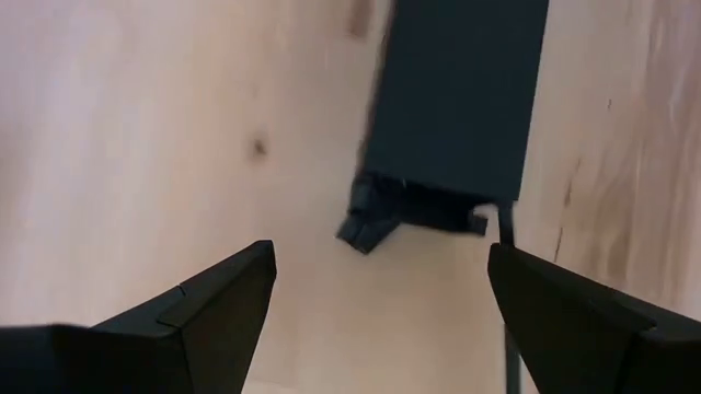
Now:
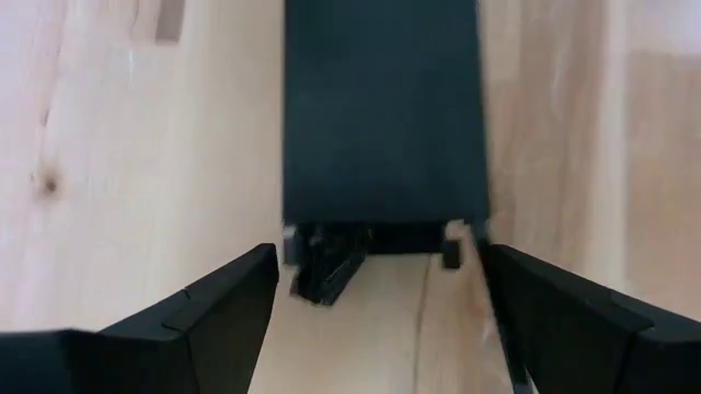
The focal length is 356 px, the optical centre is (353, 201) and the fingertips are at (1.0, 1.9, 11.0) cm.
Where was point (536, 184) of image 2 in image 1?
[652, 181]
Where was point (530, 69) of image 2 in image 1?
[653, 88]
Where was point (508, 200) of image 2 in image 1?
[628, 193]
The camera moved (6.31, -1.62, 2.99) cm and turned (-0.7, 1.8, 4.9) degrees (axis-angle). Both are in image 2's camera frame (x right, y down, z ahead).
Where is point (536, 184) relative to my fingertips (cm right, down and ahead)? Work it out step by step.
In image 1: (652, 181)
Lens distortion: small
With the camera's turn undone = (652, 181) rotated by (0.7, -1.8, -4.9) degrees = (631, 153)
Disparity in x = 631 − 536 = 95 px
Pixels from centre = 631 − 353 = 278 px
Depth = (focal length × move right − pixels from centre × move ahead) / disparity = (356 × 6.31 − 278 × 2.99) / 95 = (2246.36 − 831.22) / 95 = 1415.14 / 95 = 14.9 cm
Right of the camera = (x − centre x) × depth / focal length = (536 − 353) × 14.9 / 356 = 7.7 cm
Down from the camera = (y − centre y) × depth / focal length = (184 − 201) × 14.9 / 356 = -0.7 cm
Offset = (right, down, depth) − fingertips = (7.7, -0.7, 14.9) − (1.0, 1.9, 11.0) = (6.7, -2.6, 3.9) cm
Between the fingers? no
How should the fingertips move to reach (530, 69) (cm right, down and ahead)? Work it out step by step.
In image 1: (653, 88)
Lens distortion: small
With the camera's turn undone = (653, 88) rotated by (0.7, -1.8, -4.9) degrees = (625, 62)
Disparity in x = 625 − 530 = 95 px
Pixels from centre = 625 − 353 = 272 px
Depth = (focal length × move right − pixels from centre × move ahead) / disparity = (356 × 6.31 − 272 × 2.99) / 95 = (2246.36 − 813.28) / 95 = 1433.08 / 95 = 15.1 cm
Right of the camera ≈ 7.6 cm
Down from the camera ≈ -5.7 cm
Offset = (right, down, depth) − fingertips = (7.6, -5.7, 15.1) − (1.0, 1.9, 11.0) = (6.6, -7.6, 4.1) cm
Between the fingers? no
